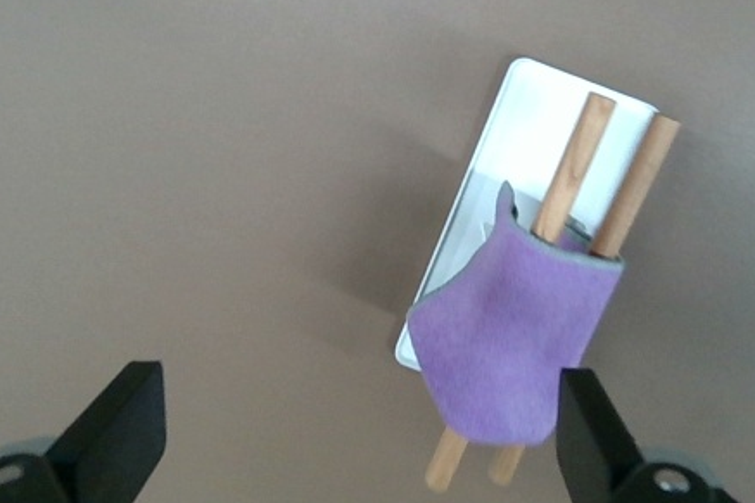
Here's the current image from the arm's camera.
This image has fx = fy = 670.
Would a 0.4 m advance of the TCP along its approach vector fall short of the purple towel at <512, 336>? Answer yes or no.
No
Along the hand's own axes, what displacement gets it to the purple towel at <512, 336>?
Right by 0.066 m / down by 0.050 m / forward by 0.183 m
